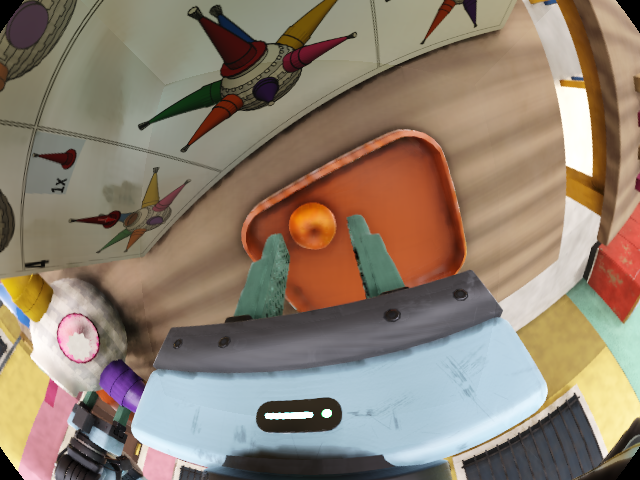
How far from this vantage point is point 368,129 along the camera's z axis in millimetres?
153

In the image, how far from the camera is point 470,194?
178 millimetres

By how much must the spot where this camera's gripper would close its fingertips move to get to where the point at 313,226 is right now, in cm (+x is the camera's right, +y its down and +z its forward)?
(-0.3, -0.8, 0.3)

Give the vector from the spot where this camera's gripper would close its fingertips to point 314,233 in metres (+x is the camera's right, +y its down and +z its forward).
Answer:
(-0.002, -0.003, 0.008)

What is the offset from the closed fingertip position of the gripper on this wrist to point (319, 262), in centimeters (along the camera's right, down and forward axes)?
(0.1, 2.2, 5.1)

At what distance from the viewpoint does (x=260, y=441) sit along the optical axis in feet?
0.11

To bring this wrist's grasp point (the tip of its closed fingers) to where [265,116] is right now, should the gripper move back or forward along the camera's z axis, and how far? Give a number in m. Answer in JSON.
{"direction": "back", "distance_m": 0.029}

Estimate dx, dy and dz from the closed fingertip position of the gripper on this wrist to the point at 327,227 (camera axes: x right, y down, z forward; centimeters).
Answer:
(0.7, -0.7, 0.2)

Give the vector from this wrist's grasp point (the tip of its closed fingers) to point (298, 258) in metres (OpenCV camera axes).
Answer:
(-0.017, 0.018, 0.048)

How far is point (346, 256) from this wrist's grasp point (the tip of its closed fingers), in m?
0.06

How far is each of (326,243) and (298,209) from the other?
0.101ft

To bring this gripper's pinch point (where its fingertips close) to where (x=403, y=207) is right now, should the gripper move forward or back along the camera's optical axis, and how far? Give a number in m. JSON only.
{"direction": "forward", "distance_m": 0.026}

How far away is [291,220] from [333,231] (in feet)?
0.10

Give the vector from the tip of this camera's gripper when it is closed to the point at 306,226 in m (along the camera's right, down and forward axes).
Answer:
(-0.007, -0.007, 0.000)

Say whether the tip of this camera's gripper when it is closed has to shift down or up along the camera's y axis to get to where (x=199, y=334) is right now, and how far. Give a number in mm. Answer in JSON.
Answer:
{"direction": "down", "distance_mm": 34}

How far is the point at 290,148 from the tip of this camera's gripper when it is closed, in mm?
69

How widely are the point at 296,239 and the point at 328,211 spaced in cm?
3.0

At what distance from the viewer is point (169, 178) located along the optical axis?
4.83 inches

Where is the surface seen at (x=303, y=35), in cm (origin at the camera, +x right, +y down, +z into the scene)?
(-0.8, -9.3, 7.5)

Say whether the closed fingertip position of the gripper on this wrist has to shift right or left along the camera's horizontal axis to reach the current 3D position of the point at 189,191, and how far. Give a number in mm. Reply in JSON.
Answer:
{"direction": "left", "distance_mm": 97}
